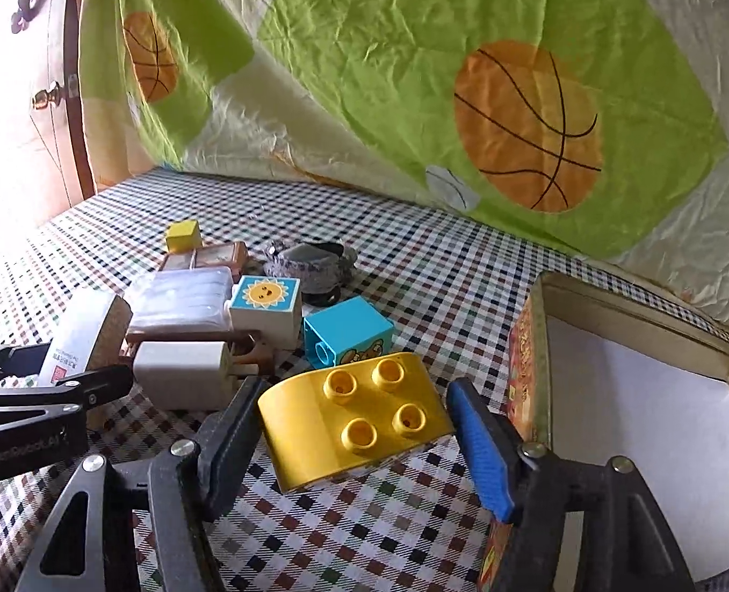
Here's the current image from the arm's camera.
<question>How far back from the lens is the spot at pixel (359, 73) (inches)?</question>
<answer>roughly 10.8in</answer>
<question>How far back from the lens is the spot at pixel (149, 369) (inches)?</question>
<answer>roughly 5.1in</answer>
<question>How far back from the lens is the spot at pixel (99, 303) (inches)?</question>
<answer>roughly 5.6in</answer>
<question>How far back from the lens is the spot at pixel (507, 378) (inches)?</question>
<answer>roughly 7.5in</answer>
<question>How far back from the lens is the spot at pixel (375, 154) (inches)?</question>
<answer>roughly 13.7in</answer>
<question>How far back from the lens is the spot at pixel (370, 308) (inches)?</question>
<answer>roughly 7.3in</answer>
